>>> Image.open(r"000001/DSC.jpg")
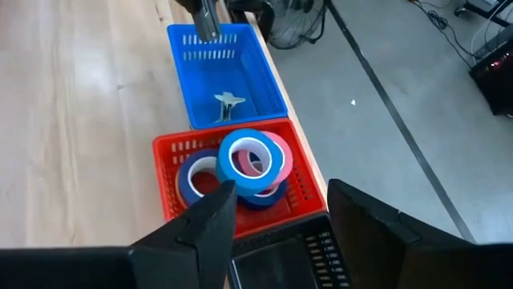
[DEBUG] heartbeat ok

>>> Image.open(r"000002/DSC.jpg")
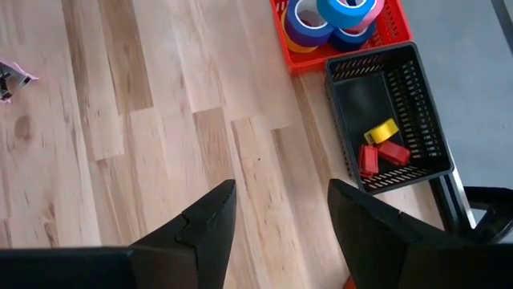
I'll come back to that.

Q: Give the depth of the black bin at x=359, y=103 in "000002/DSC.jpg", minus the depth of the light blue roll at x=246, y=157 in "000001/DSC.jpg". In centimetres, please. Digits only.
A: 7.7
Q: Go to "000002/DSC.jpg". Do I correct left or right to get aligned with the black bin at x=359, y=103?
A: right
